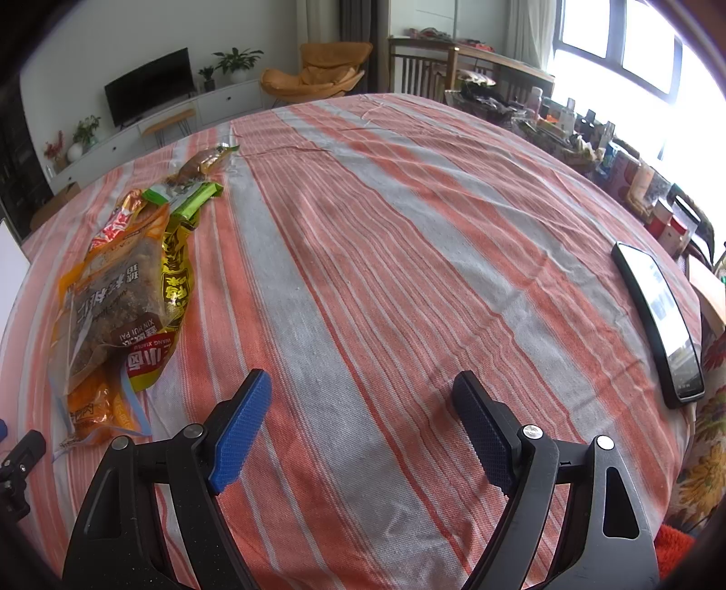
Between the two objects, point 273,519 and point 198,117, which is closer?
point 273,519

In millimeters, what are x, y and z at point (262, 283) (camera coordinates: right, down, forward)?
(-58, -10, 158)

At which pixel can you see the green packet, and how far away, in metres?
(191, 200), 0.199 metres

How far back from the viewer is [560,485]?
0.083 metres

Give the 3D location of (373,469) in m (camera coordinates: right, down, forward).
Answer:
(0.005, 0.067, 0.097)

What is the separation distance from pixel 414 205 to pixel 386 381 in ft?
0.463

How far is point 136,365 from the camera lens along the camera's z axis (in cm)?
10.5

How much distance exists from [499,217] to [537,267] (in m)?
0.057

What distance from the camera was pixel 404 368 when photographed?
124mm

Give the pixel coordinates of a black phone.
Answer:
[658,318]

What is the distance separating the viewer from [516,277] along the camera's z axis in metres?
0.159

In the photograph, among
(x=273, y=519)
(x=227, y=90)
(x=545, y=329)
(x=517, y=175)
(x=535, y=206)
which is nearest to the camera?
(x=273, y=519)

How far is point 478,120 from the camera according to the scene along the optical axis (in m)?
0.397

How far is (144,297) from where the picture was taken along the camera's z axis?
11.0 centimetres

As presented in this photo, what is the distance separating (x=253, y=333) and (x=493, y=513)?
141 mm

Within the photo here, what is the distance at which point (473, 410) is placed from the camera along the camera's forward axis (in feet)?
0.295

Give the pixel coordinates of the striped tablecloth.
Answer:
(409, 227)

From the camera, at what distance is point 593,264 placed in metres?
0.169

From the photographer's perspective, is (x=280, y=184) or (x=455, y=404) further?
(x=280, y=184)

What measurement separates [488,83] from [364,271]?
213.5cm
